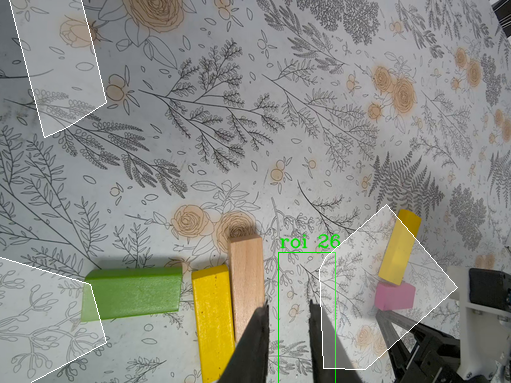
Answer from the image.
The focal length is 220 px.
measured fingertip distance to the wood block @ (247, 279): 11.0 centimetres
